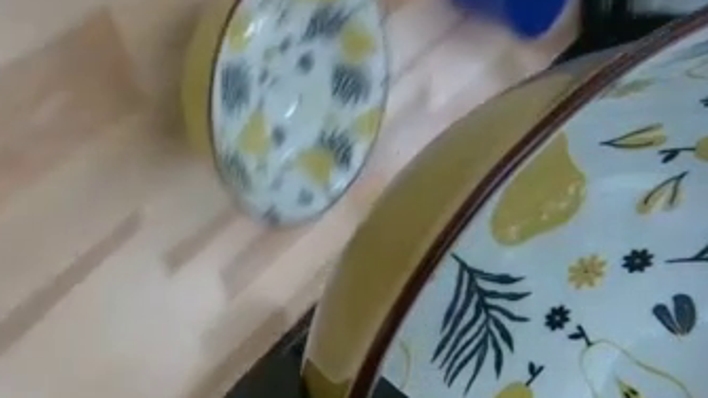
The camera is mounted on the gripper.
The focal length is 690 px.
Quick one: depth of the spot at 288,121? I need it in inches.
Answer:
13.9
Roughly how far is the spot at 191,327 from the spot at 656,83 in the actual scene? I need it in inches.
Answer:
11.7
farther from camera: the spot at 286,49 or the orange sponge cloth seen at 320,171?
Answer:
not in this picture
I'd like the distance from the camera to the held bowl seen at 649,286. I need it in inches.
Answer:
5.9
